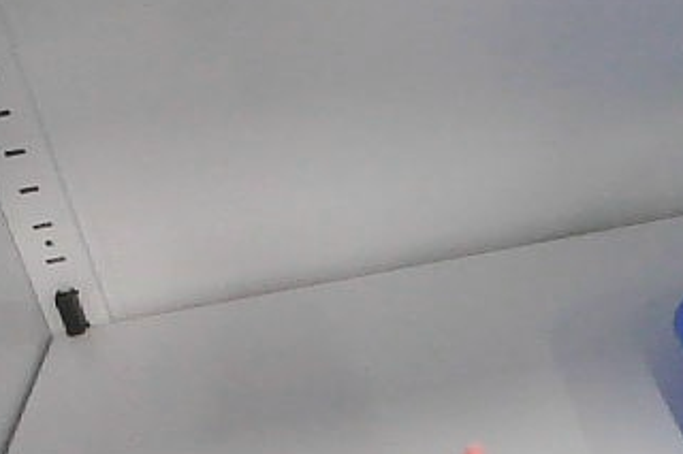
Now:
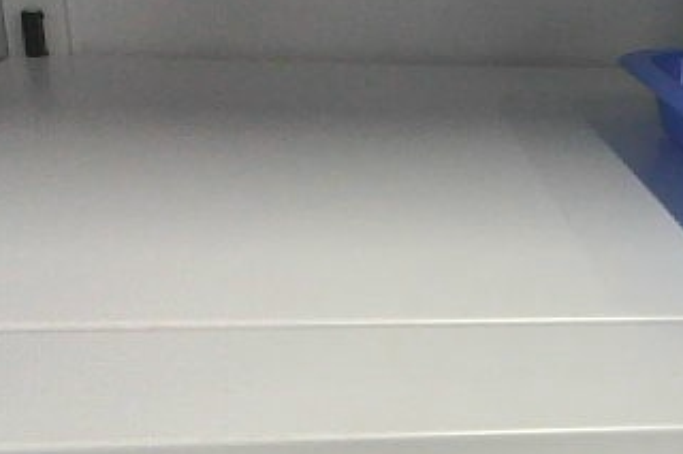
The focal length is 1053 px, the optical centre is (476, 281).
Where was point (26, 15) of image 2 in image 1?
[60, 297]
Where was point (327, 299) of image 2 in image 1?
out of view
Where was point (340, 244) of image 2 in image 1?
out of view
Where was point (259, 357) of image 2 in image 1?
out of view
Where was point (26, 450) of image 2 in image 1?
out of view
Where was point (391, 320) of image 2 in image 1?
out of view
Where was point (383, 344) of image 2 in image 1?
out of view
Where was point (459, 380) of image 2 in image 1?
out of view
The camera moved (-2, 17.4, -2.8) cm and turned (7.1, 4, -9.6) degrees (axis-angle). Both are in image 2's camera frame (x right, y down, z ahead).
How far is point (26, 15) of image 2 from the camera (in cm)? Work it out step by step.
Match in image 1: (60, 297)
Lens distortion: small
With the camera's turn undone = (60, 297) rotated by (-7.1, -4, 9.6) degrees = (-38, 352)
Parallax in y = 352 - 15 = 337 px
Pixels from centre = 352 - 281 = 71 px
Depth = (focal length * move down - pixels from centre * move ahead) / parallax = (1053 * 17.4 - 71 * (-2.8)) / 337 = (18322.2 - (-198.8)) / 337 = 18521 / 337 = 55.0 cm
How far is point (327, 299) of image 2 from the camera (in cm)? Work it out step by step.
Match in image 1: out of view, so can't triangulate
Depth by eye ~ 27.8 cm
